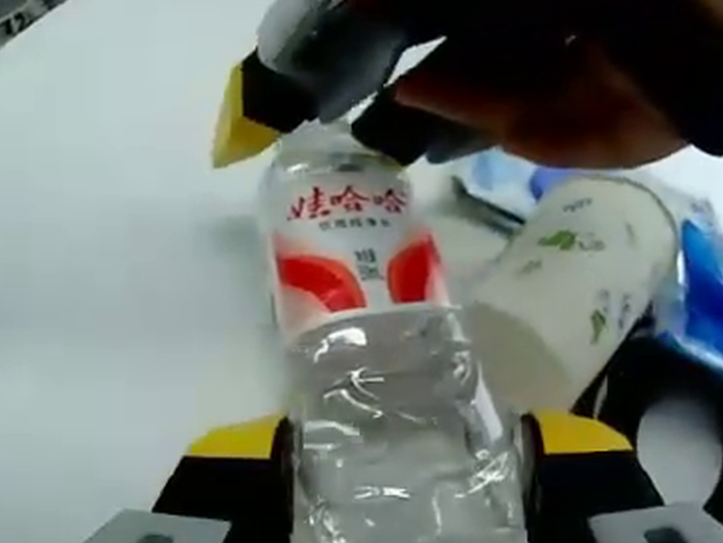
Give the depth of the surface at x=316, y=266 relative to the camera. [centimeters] 10 cm
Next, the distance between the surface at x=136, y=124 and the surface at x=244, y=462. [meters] 0.23 m
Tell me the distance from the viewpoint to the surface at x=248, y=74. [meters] 0.12 m
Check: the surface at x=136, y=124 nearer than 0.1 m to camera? Nope
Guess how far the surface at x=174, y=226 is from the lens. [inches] 7 in
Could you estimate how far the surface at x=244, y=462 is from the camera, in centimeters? 8 cm
